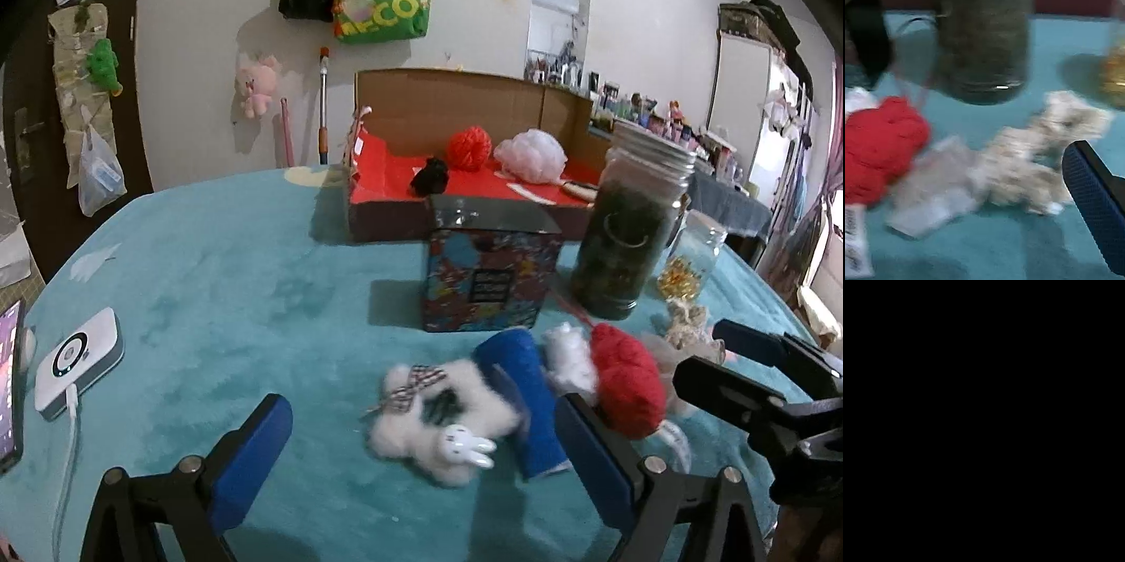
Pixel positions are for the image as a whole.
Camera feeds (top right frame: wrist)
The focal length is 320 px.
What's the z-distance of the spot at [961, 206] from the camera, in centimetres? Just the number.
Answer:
12.9
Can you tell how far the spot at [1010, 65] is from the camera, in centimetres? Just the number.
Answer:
17.5
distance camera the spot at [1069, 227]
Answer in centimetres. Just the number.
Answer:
14.1
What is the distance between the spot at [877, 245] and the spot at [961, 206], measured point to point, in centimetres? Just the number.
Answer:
4.6
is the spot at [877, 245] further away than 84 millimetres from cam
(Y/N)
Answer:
Y
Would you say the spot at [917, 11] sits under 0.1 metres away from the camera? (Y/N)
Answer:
N
